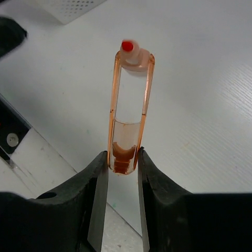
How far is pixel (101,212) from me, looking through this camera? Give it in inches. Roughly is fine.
4 in
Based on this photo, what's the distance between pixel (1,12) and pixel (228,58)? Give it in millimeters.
470 mm
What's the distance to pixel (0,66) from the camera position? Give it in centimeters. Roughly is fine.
46 cm
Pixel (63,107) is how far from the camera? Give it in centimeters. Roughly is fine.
41 cm
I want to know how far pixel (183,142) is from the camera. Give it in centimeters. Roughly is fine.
34 cm
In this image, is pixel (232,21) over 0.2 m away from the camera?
yes
